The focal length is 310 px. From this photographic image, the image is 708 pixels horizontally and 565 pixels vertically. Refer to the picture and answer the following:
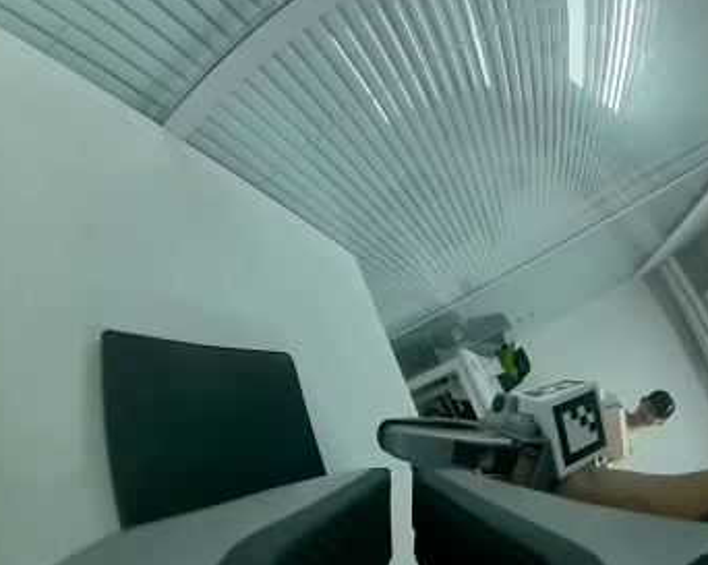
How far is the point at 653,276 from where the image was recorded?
2775 millimetres

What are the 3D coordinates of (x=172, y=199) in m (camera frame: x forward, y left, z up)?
(0.300, 0.183, 0.085)

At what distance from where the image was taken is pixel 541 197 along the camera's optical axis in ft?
2.75

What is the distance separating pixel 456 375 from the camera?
1403mm

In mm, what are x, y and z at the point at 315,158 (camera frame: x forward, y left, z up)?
(508, 65, 204)

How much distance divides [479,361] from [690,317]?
10.570 feet

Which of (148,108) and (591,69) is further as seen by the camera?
(591,69)

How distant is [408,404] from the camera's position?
0.54m

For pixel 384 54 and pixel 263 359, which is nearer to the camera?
pixel 263 359

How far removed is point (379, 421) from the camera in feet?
1.38

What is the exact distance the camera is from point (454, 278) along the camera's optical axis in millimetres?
1158

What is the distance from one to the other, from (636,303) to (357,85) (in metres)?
4.05

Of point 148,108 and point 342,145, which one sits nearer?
point 148,108

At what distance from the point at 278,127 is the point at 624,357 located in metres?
3.99

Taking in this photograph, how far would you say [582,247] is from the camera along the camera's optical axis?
1.37 meters

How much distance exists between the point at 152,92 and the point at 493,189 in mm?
714

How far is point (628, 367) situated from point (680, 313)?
1030 millimetres

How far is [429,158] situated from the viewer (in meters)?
0.59

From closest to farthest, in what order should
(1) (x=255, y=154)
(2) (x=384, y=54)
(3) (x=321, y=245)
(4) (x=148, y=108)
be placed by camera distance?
1. (4) (x=148, y=108)
2. (2) (x=384, y=54)
3. (1) (x=255, y=154)
4. (3) (x=321, y=245)

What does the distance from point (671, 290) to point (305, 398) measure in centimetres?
433.3

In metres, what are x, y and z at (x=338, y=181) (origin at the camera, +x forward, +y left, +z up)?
(0.565, 0.030, 0.184)

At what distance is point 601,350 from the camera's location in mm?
2770

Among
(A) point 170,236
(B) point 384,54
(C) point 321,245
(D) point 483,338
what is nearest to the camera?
(A) point 170,236
